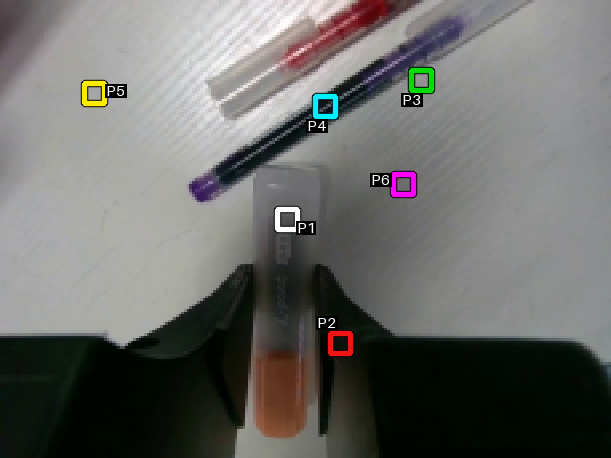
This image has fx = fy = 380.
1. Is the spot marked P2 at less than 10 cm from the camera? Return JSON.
{"estimate": true}
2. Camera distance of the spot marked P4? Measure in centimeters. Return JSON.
{"estimate_cm": 13.6}
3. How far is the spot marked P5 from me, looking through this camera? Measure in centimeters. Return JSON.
{"estimate_cm": 14.1}
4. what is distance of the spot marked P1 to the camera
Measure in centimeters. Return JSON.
{"estimate_cm": 13.2}
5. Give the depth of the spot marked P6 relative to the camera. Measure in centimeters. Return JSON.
{"estimate_cm": 14.9}
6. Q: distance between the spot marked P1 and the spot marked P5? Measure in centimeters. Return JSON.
{"estimate_cm": 8.9}
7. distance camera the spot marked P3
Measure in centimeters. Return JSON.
{"estimate_cm": 13.6}
